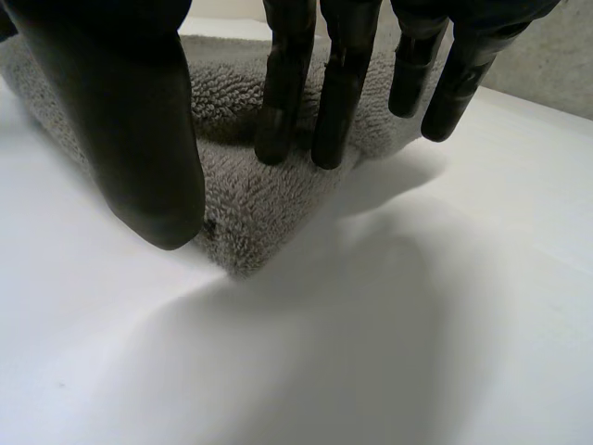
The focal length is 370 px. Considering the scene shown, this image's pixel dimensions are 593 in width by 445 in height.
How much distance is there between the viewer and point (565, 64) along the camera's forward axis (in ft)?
1.957

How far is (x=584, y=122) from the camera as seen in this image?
1.874 ft

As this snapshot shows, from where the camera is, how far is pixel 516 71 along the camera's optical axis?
646 millimetres

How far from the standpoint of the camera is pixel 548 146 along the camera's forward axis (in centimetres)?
45.2

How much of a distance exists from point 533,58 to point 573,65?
60mm

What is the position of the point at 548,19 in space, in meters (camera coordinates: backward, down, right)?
(-0.595, -0.329, 0.420)

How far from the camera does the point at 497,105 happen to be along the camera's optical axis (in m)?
0.576

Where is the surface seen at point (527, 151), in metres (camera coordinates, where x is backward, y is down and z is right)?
(-0.430, -0.081, 0.278)

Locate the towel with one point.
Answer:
(240, 204)

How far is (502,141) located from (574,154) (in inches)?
3.57

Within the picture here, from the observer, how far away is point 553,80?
61.3 centimetres

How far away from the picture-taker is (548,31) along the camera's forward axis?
1.964 feet

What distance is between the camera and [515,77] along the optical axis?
0.650 m

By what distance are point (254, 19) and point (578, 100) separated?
0.744 meters
